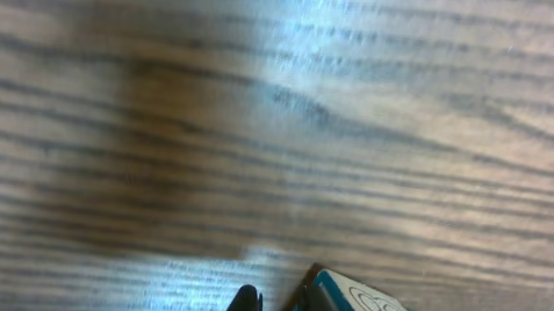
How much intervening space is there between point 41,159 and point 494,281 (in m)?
0.14

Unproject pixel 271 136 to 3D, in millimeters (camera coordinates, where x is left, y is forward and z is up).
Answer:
(2, 102, 5)

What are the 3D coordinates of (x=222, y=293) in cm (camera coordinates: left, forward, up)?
(1.6, 11.0, -4.1)

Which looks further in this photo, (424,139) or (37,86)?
(424,139)

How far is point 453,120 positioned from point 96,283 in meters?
0.11

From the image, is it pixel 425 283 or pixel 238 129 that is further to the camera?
pixel 425 283

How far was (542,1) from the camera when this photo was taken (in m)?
0.11

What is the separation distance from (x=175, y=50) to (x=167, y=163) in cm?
2.9

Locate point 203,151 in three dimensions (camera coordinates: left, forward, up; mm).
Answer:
(19, 100, 1)

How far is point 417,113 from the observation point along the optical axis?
108 millimetres

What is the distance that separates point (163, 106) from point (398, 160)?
6.8cm

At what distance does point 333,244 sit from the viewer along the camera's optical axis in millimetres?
113

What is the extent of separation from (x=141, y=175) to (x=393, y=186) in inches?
2.82

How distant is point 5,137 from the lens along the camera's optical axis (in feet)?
0.30

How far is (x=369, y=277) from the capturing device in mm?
117

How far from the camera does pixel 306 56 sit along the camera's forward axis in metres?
0.10

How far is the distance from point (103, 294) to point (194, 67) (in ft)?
0.22

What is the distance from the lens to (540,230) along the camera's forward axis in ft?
0.41

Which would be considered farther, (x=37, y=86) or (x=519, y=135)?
(x=519, y=135)

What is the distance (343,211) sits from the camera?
11.1cm

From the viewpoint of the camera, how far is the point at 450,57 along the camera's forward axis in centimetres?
10.7
